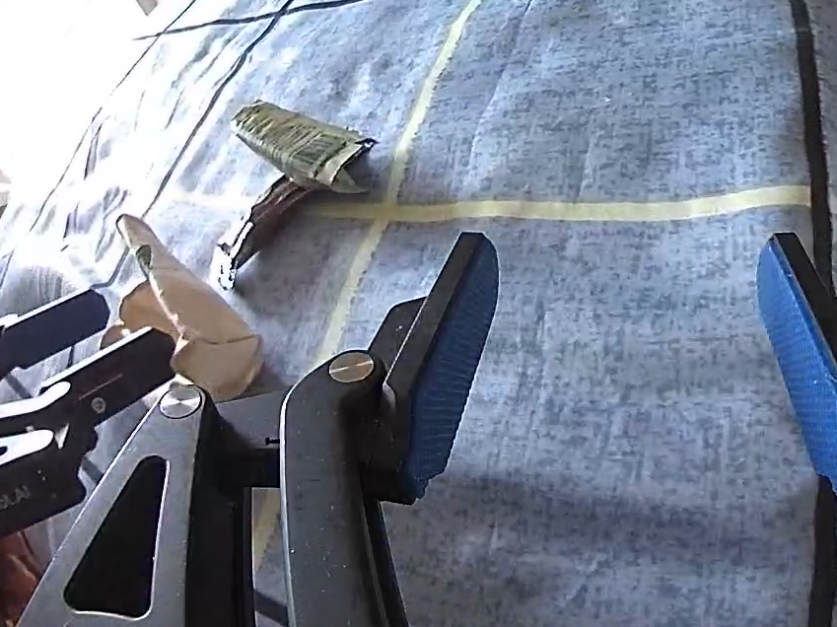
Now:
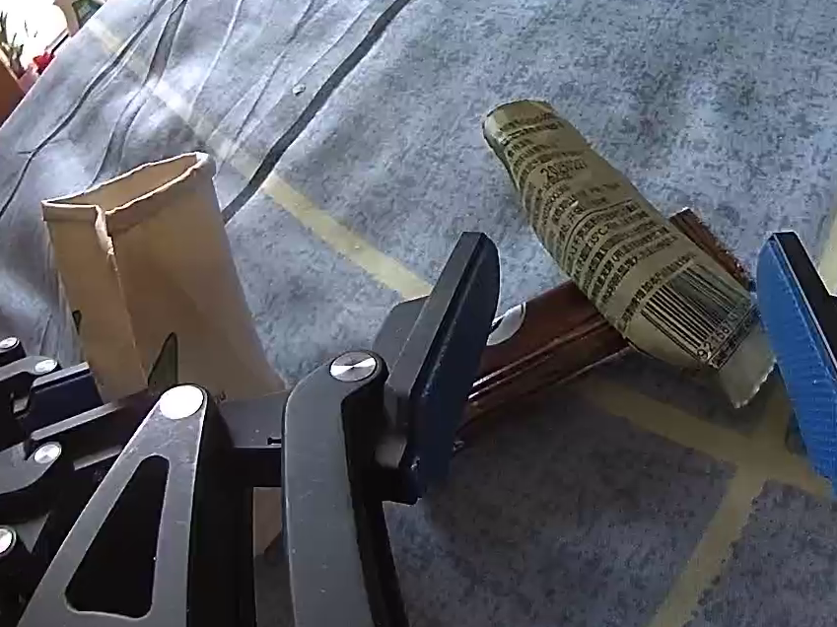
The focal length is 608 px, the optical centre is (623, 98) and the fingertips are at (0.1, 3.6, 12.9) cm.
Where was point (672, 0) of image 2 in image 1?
[355, 33]
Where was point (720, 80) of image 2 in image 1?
[374, 61]
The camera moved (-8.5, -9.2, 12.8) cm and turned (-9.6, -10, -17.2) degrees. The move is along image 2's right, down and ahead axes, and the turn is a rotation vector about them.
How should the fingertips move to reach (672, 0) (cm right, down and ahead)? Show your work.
In image 1: (355, 33)
Lens distortion: too large to triangulate
Depth ~ 19.4 cm
Right of the camera = (x - centre x) * depth / focal length = (672 - 623) * 19.4 / 608 = 1.6 cm
Down from the camera = (y - centre y) * depth / focal length = (0 - 98) * 19.4 / 608 = -3.1 cm
Offset = (right, down, depth) - fingertips = (1.6, -3.1, 19.4) - (0.1, 3.6, 12.9) = (1.5, -6.7, 6.5) cm
Is that point where the fingertips would close? no
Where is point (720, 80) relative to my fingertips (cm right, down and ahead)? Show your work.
In image 1: (374, 61)
Lens distortion: too large to triangulate
Depth ~ 17.1 cm
Right of the camera = (x - centre x) * depth / focal length = (720 - 623) * 17.1 / 608 = 2.7 cm
Down from the camera = (y - centre y) * depth / focal length = (80 - 98) * 17.1 / 608 = -0.5 cm
Offset = (right, down, depth) - fingertips = (2.7, -0.5, 17.1) - (0.1, 3.6, 12.9) = (2.6, -4.1, 4.2) cm
Is that point where the fingertips would close? no
